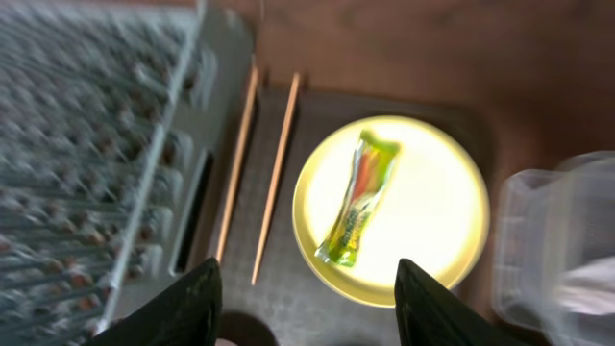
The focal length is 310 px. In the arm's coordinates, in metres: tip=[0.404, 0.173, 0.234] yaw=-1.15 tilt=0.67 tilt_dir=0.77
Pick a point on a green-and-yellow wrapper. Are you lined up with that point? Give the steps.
Green-and-yellow wrapper: pixel (360, 197)
Where the gripper would land if lowered vertically: (366, 248)
Error right in the image ≈ -0.004 m
Error up in the image ≈ 0.053 m
Image right, in the arm's axes = (cos(yaw), sin(yaw)) = (cos(-1.15), sin(-1.15)) = (0.408, -0.913)
Image up, in the arm's axes = (-sin(yaw), cos(yaw)) = (0.913, 0.408)
Move = error right × image right + error up × image up = -0.004 × (0.408, -0.913) + 0.053 × (0.913, 0.408) = (0.047, 0.025) m
New position = tip + move = (0.404, 0.173) + (0.047, 0.025) = (0.451, 0.198) m
Length of the move = √(0.047² + 0.025²) = 0.053 m
Lined up (within 0.02 m)? 0.053 ≥ 0.02, so no
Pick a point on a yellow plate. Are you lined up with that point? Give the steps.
Yellow plate: pixel (437, 207)
Where the gripper would land if lowered vertically: (366, 248)
Error right in the image ≈ 0.071 m
Error up in the image ≈ 0.042 m
Image right, in the arm's axes = (cos(yaw), sin(yaw)) = (cos(-1.15), sin(-1.15)) = (0.408, -0.913)
Image up, in the arm's axes = (-sin(yaw), cos(yaw)) = (0.913, 0.408)
Move = error right × image right + error up × image up = 0.071 × (0.408, -0.913) + 0.042 × (0.913, 0.408) = (0.067, -0.048) m
New position = tip + move = (0.404, 0.173) + (0.067, -0.048) = (0.471, 0.125) m
Length of the move = √(0.067² + (-0.048)²) = 0.082 m
Lined up (within 0.02 m)? 0.082 ≥ 0.02, so no
